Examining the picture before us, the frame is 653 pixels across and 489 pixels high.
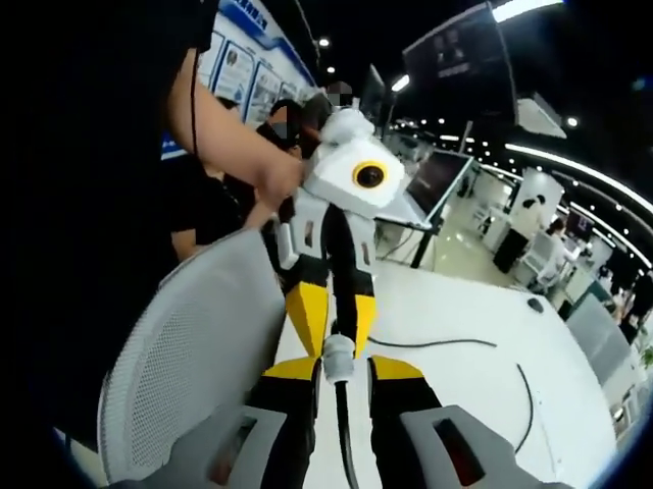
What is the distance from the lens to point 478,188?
14.749 feet

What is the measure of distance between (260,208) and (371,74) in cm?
97.6

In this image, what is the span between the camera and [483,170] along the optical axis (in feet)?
14.857

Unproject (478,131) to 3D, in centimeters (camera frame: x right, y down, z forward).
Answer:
(351.6, -302.5, 386.5)

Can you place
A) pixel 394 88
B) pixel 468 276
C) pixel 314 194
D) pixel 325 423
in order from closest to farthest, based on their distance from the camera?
pixel 314 194, pixel 325 423, pixel 468 276, pixel 394 88

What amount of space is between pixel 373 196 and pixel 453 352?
40.0cm

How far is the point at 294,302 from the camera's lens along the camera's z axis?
0.486ft

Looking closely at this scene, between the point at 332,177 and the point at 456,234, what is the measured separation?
4.205m

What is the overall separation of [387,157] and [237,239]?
0.252 metres

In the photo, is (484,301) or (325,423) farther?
(484,301)

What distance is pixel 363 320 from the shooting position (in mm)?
156

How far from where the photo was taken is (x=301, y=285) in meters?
0.145

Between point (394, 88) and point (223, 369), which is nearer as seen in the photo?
point (223, 369)

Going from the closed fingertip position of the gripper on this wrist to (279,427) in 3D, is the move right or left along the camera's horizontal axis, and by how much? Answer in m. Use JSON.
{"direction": "left", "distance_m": 0.021}

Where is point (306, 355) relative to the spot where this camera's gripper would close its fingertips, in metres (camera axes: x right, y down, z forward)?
(-0.053, 0.105, 0.200)

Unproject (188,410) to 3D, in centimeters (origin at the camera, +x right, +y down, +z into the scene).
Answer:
(-17.6, 18.6, 15.8)

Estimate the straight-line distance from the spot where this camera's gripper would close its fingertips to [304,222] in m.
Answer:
0.100

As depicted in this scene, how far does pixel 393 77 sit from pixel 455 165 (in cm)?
385.7

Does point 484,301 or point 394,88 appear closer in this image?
point 484,301

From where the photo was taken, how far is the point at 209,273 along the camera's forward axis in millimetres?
253

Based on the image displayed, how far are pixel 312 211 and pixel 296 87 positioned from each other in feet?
12.464

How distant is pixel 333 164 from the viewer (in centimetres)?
14.7

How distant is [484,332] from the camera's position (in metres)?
0.445

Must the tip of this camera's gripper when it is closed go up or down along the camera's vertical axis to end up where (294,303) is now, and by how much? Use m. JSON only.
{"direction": "up", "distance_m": 0.027}

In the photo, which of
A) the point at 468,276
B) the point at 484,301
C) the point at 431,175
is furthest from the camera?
the point at 468,276

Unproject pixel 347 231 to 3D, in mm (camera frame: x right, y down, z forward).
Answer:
(10, -19, 188)

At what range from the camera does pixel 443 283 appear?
61.0 centimetres
